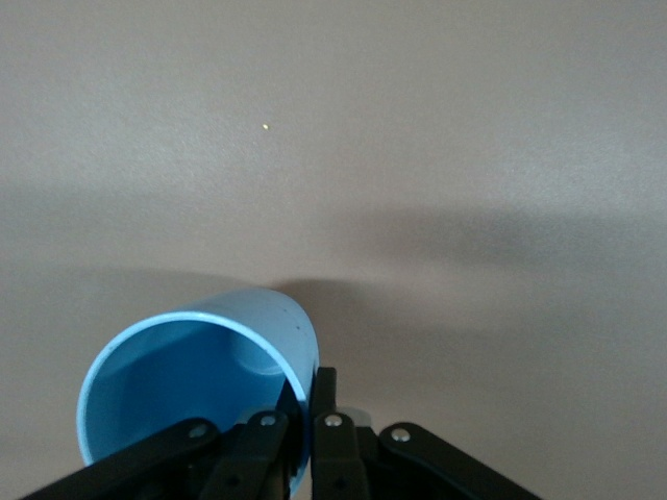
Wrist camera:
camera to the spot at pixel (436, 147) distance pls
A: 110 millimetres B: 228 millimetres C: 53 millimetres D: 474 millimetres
B: 228 millimetres
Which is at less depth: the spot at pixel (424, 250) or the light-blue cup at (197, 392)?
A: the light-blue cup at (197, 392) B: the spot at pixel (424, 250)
A: the light-blue cup at (197, 392)
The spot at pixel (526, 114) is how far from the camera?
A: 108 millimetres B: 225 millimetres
B: 225 millimetres
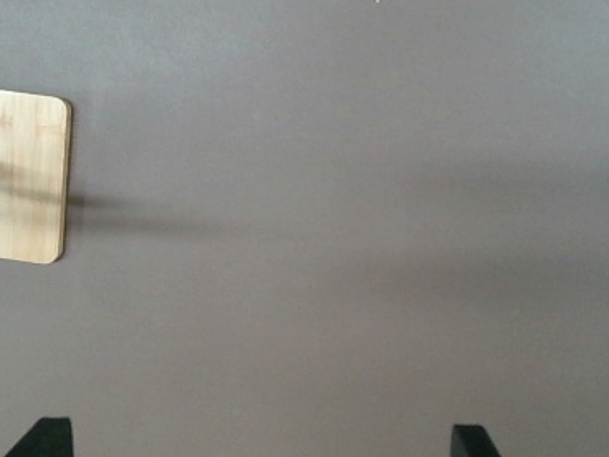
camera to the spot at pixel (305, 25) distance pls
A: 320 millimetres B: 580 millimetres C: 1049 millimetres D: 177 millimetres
B: 580 millimetres
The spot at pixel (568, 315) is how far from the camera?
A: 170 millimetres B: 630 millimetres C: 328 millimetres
B: 630 millimetres
